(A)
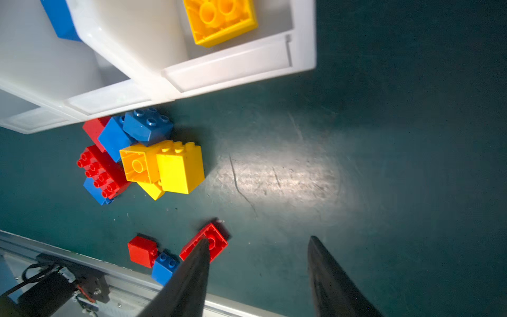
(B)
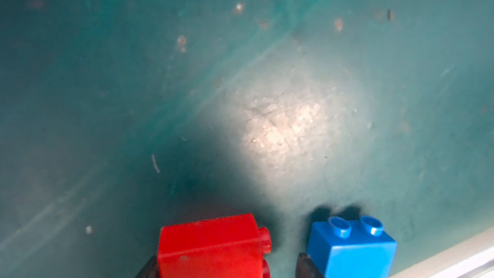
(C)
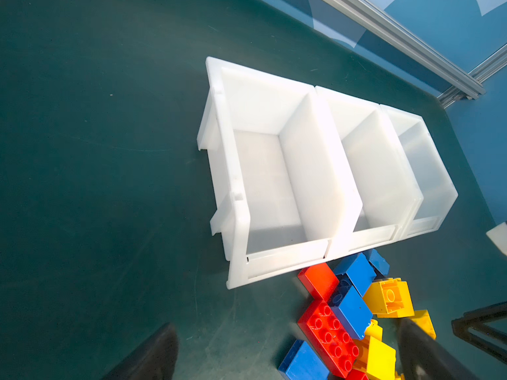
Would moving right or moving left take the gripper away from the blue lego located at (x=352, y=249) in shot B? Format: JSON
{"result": "left"}
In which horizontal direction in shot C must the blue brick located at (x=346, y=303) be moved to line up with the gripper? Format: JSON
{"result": "left"}
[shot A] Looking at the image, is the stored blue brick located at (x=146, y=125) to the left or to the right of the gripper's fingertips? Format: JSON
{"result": "left"}
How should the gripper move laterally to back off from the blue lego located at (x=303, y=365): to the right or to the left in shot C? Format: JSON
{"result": "left"}
